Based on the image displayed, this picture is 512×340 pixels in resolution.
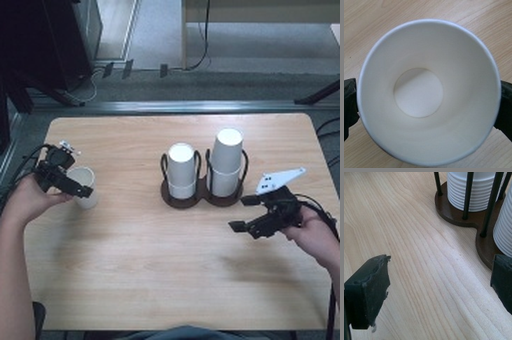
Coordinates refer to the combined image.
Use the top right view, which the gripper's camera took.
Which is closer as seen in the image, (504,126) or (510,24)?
(504,126)

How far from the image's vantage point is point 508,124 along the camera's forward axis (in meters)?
0.087

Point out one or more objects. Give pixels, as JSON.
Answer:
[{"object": "empty cup", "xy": [421, 91]}]

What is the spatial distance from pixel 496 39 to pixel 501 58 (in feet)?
0.074

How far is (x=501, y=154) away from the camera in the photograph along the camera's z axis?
6.88 inches

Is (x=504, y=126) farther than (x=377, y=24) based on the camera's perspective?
No

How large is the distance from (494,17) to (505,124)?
14.6cm

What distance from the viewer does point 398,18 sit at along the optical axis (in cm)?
17.5

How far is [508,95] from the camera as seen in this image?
85mm

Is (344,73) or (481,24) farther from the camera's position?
(481,24)

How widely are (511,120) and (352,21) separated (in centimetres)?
18.0

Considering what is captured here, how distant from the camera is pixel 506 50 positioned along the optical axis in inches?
7.33

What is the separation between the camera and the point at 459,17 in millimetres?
184

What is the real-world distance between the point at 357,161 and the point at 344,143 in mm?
24

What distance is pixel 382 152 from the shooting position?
0.521 feet

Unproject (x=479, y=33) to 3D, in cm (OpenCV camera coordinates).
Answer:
(5.8, -5.8, 18.5)

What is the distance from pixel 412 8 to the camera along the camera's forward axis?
0.583 feet

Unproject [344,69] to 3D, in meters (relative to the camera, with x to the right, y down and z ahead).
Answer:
(-0.095, -0.016, 0.161)
